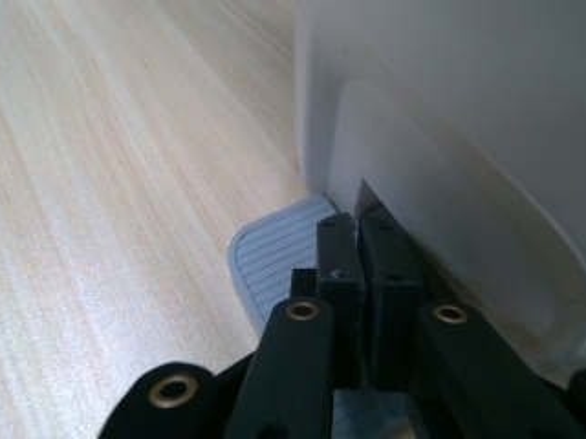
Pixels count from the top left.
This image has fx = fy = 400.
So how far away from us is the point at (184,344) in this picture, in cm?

Around 10.9 cm

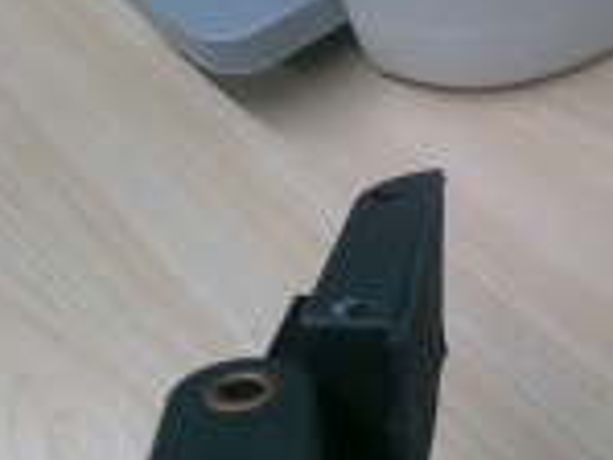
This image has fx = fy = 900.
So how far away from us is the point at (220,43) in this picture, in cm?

Around 20.9 cm

